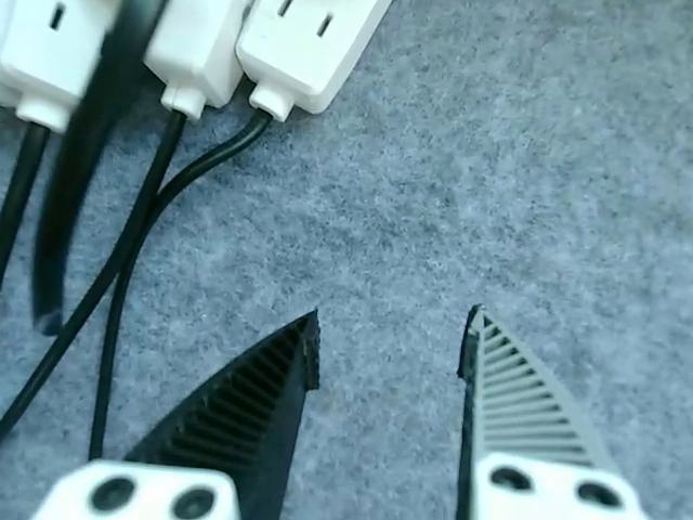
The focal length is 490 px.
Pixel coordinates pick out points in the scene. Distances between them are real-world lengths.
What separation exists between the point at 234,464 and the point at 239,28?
0.110m

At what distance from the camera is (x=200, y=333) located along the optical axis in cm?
14.5

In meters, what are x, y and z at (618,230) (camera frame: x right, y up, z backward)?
(0.082, 0.009, -0.147)

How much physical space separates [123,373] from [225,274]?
0.136ft

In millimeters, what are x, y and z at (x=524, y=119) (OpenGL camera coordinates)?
(55, 43, -150)

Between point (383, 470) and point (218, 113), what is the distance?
0.117 m

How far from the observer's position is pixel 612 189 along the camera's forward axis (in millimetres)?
148

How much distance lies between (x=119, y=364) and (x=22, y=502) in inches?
1.91

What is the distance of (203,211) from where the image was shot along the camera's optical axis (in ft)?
0.487

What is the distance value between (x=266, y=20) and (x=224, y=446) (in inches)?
4.22

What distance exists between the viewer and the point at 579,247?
147 mm

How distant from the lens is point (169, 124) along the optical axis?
5.34 inches

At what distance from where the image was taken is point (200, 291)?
146mm

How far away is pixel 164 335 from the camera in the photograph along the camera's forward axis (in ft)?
0.478

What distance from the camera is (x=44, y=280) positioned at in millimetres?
93

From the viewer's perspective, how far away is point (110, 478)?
74 mm

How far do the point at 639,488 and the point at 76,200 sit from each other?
0.162m

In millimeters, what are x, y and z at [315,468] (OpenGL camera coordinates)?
(-8, -60, -142)
